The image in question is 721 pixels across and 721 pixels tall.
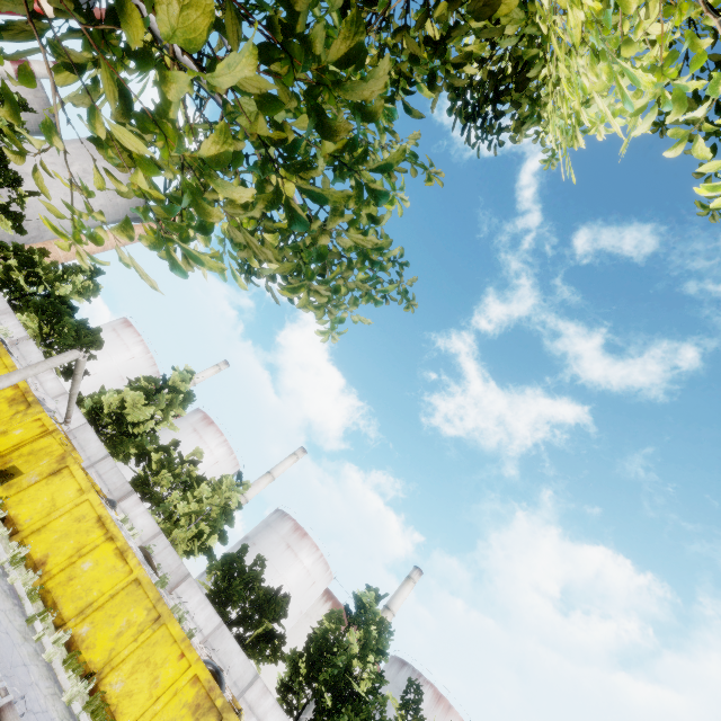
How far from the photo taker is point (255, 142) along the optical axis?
1.76 metres

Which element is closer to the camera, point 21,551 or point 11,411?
point 21,551

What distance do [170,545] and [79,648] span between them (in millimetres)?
8624

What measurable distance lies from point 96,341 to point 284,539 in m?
33.4

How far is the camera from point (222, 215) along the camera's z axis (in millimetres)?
1740

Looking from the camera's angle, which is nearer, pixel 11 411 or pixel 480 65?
pixel 480 65

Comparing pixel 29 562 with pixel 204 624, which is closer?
pixel 29 562

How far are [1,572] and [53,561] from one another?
2.09 meters

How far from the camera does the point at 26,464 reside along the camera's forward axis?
1647cm

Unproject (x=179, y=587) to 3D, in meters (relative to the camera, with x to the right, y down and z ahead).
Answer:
(-9.29, 11.66, 18.52)

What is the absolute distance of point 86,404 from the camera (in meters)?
26.0

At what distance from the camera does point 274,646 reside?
880 inches

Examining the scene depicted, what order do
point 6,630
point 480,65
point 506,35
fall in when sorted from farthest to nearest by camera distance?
point 6,630 > point 480,65 > point 506,35

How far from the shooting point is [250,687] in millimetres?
16797

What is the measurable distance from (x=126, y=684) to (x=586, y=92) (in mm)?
16653

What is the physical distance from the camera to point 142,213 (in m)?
1.92

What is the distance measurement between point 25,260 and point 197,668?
33.9m

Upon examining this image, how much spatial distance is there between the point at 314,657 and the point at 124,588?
11.4 m

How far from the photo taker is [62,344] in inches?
1129

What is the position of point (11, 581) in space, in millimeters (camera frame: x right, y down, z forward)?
(-10140, 6438, 10484)

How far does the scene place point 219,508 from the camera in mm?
22828

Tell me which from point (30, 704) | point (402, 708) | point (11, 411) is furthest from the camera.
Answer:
point (402, 708)

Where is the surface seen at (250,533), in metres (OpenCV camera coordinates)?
(-15.39, 24.22, 50.50)
